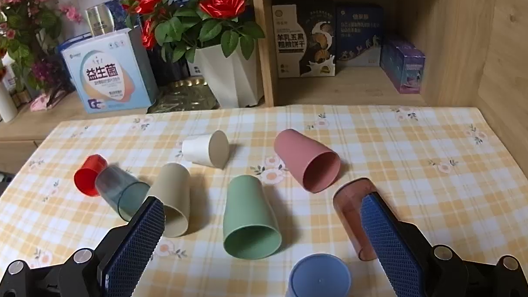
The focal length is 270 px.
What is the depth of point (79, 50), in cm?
64.8
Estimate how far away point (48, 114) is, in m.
0.85
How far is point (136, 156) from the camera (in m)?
0.52
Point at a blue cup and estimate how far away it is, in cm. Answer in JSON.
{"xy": [316, 296], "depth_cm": 18.5}
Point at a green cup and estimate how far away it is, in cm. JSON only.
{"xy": [246, 190], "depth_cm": 34.9}
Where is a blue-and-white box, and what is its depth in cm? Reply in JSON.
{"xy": [108, 67], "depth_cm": 67.7}
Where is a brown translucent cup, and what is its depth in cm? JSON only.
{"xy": [347, 198], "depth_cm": 32.2}
